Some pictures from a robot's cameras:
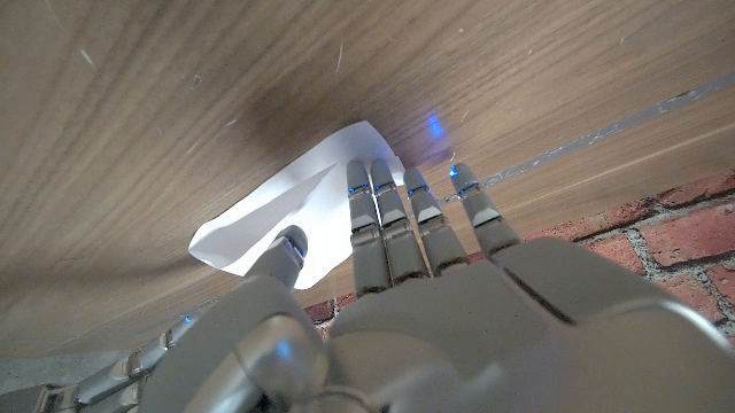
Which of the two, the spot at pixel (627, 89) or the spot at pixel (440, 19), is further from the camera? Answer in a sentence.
The spot at pixel (627, 89), it's more distant.
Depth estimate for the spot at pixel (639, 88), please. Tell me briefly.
Approximately 5.4 in.
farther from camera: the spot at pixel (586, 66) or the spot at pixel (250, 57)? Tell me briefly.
The spot at pixel (586, 66).
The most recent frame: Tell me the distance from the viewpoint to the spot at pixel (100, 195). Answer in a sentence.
I'd say 5.3 in.
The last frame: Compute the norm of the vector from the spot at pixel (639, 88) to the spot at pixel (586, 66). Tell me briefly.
Around 1.9 in.
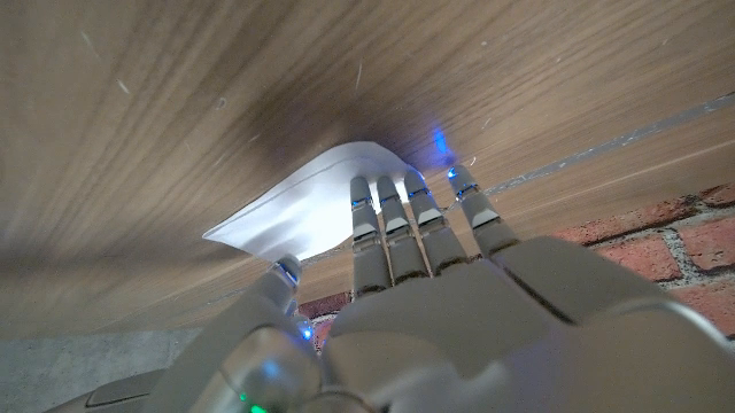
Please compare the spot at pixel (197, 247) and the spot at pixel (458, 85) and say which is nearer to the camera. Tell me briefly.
the spot at pixel (458, 85)
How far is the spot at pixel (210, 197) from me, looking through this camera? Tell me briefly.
About 7.0 in from the camera.
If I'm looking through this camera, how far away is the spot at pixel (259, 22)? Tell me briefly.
Maybe 3.5 in.
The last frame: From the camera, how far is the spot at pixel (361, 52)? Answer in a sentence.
Its depth is about 4.0 in.
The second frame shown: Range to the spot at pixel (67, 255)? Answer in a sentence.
The camera is 9.0 in from the spot at pixel (67, 255).
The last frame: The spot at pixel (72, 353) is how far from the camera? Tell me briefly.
Depth: 23.2 in.
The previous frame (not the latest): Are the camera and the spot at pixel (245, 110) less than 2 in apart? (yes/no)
no
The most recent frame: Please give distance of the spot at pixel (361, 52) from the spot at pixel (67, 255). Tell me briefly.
Roughly 12.0 in.
